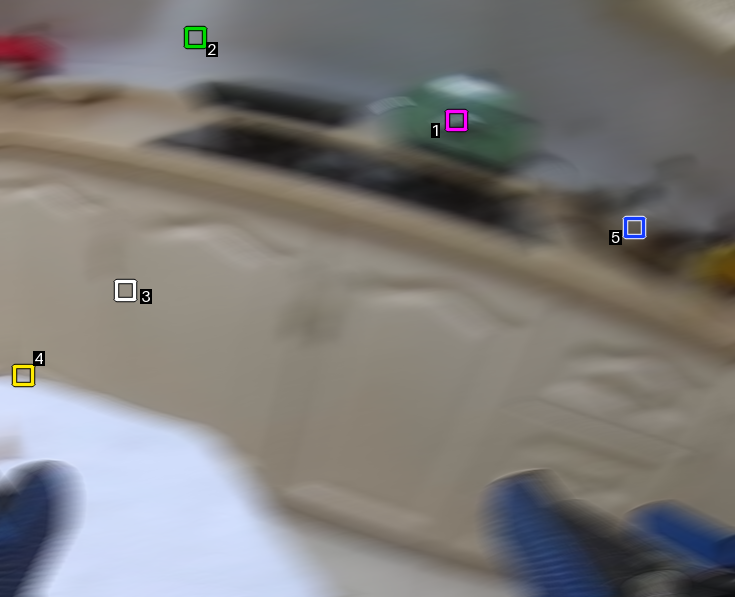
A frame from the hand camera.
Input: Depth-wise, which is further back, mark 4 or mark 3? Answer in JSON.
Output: {"value": "mark 4"}
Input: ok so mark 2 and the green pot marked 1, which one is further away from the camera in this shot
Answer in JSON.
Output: {"value": "mark 2"}
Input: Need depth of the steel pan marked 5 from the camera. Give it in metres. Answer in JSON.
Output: {"value_m": 0.996}
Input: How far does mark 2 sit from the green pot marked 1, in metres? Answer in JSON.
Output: {"value_m": 0.888}
